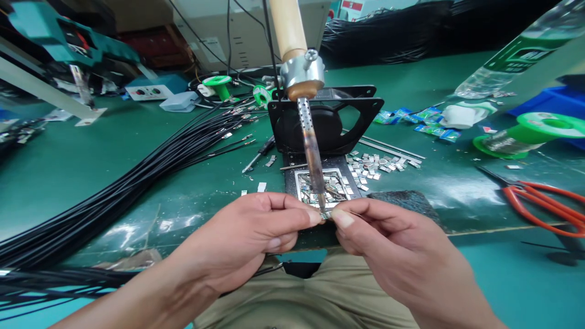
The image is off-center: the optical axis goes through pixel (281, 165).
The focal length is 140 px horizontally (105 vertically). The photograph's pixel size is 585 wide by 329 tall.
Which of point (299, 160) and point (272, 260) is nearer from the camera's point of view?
point (299, 160)

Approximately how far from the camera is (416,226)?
11.9 centimetres

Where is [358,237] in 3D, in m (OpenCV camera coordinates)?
(0.063, 0.078, 0.117)

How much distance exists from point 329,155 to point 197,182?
9.40 inches

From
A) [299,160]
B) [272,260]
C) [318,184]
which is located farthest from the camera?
[272,260]

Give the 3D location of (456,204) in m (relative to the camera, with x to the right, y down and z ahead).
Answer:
(0.234, 0.071, 0.191)

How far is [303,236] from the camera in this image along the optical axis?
0.18 m

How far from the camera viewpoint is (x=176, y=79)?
441mm

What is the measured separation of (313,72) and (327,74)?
530mm

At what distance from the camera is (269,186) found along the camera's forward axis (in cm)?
23.1

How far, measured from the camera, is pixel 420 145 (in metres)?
0.26

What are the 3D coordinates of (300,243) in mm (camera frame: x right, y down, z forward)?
(25, 130, 178)

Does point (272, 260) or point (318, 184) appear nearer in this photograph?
point (318, 184)

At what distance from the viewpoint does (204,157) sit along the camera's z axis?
0.28 meters

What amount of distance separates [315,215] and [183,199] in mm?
216

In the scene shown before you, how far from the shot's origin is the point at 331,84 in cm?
51.1

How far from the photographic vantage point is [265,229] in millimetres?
111

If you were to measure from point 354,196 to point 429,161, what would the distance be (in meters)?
0.17

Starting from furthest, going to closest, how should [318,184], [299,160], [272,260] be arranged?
[272,260], [299,160], [318,184]

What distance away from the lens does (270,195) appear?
0.536 ft

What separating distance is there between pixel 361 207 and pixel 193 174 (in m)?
0.27

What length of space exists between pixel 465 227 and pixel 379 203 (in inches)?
5.75
